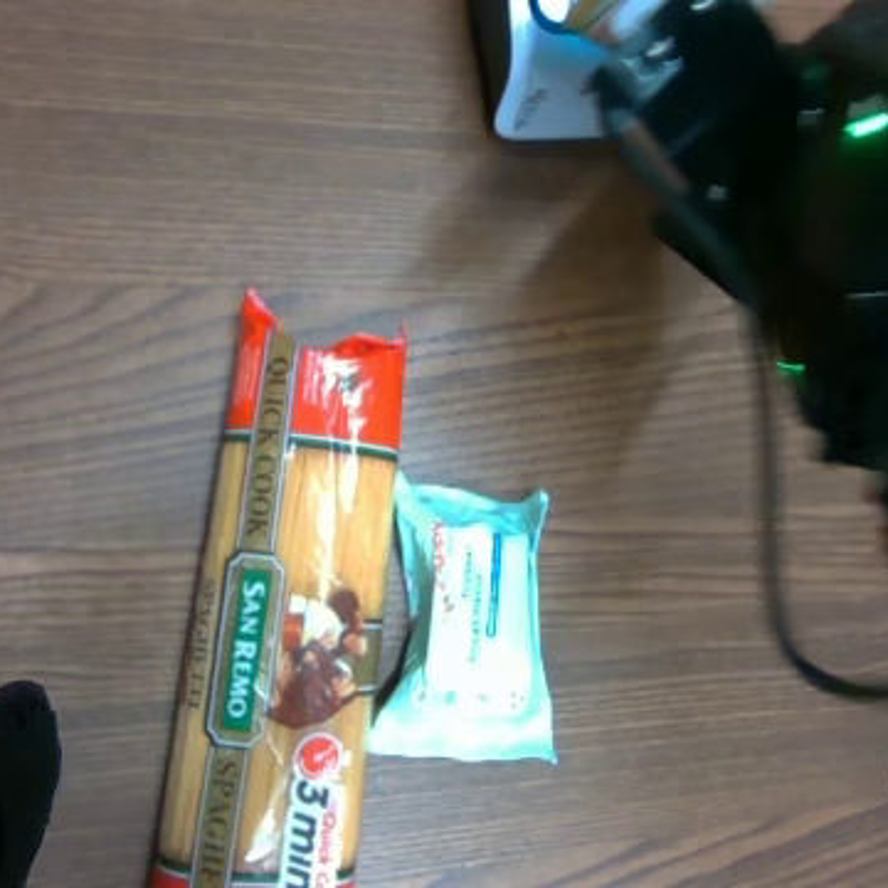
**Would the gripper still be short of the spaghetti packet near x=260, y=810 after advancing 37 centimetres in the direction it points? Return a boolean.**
False

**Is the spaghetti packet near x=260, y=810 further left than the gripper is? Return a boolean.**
True

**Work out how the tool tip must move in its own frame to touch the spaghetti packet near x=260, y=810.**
8.3 centimetres to the left, 20.5 centimetres down and 15.6 centimetres forward

